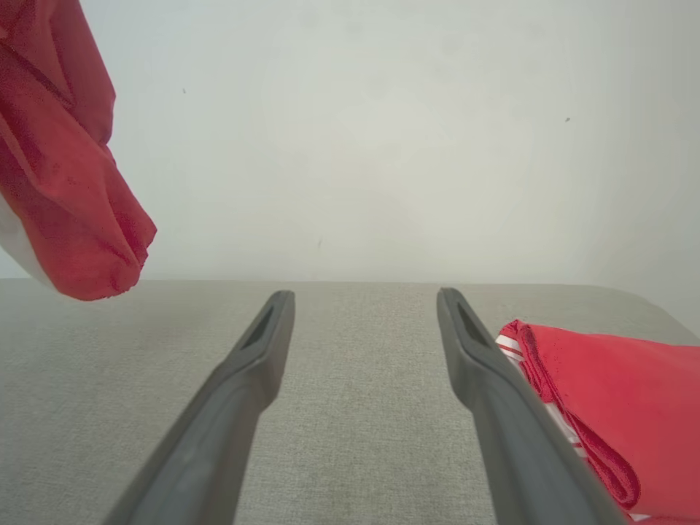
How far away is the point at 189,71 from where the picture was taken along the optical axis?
0.56 meters

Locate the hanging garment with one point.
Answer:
(42, 167)

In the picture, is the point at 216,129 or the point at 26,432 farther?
the point at 216,129

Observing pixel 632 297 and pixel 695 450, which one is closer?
pixel 695 450

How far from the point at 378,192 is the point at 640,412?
45.5cm

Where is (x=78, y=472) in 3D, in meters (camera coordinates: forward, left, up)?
(0.238, 0.184, -0.142)

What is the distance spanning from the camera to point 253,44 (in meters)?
0.53

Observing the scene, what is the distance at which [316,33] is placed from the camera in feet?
1.69

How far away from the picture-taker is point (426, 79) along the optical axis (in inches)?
20.53

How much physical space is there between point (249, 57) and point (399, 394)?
50.8cm

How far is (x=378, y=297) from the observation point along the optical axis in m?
0.44

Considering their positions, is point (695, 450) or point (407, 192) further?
point (407, 192)

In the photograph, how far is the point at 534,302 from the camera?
425 millimetres

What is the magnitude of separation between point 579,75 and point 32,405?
0.72 metres

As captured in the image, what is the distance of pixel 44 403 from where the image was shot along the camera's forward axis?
0.959ft

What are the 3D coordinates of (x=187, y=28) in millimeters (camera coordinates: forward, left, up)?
(535, 226, 328)

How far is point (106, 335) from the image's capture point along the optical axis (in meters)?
0.38

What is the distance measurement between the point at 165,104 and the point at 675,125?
76.7 cm
